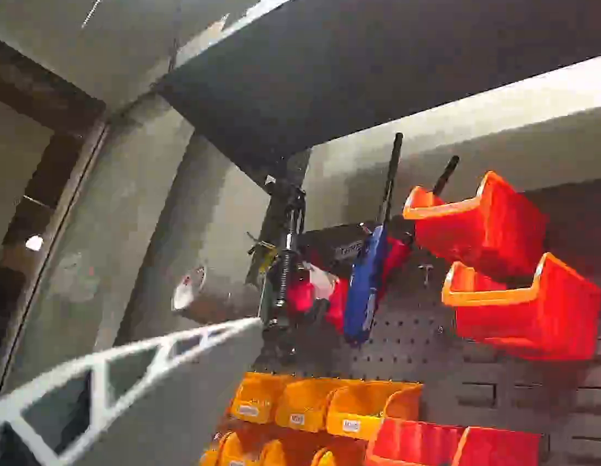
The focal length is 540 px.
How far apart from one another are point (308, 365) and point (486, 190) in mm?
454

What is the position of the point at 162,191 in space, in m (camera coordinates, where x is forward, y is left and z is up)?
(1.543, 0.380, 0.110)

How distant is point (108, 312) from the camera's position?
1.455 m

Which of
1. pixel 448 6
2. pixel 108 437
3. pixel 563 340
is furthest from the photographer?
pixel 448 6

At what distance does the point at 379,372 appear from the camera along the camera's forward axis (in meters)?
0.734

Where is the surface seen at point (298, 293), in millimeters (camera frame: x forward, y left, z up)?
(735, 8, -82)

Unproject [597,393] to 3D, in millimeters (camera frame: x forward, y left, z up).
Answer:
(492, -291, -170)

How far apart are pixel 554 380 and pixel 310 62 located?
0.568 m

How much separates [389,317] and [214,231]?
855 mm

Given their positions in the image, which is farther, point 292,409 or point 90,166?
point 90,166

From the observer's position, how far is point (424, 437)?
53.0cm

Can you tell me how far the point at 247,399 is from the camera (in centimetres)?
82.3

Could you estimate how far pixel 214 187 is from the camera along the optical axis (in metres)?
1.647

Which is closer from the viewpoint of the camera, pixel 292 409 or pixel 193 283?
pixel 292 409

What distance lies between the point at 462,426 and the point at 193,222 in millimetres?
1189

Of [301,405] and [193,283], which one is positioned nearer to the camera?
[301,405]

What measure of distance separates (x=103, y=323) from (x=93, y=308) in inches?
4.98

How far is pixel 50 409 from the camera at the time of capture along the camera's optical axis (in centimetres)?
7.9

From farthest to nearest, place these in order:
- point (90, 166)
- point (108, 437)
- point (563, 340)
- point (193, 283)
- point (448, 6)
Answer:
1. point (90, 166)
2. point (193, 283)
3. point (448, 6)
4. point (563, 340)
5. point (108, 437)

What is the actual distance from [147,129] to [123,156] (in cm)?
15.4

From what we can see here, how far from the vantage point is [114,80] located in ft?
7.931

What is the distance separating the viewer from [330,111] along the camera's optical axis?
3.042 feet

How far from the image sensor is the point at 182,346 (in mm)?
96
